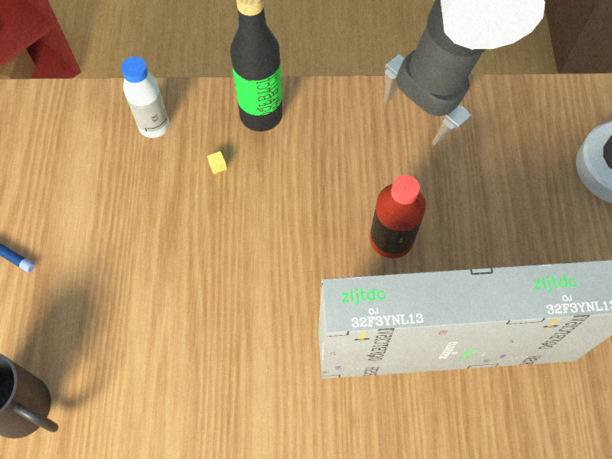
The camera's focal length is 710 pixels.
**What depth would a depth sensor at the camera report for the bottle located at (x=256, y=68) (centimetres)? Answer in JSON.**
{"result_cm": 84.9}

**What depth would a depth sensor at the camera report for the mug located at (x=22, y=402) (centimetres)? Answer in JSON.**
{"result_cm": 74.3}

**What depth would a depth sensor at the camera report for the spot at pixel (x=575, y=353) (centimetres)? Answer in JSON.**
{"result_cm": 80.9}

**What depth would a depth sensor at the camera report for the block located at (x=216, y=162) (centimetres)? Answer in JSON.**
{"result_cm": 93.4}

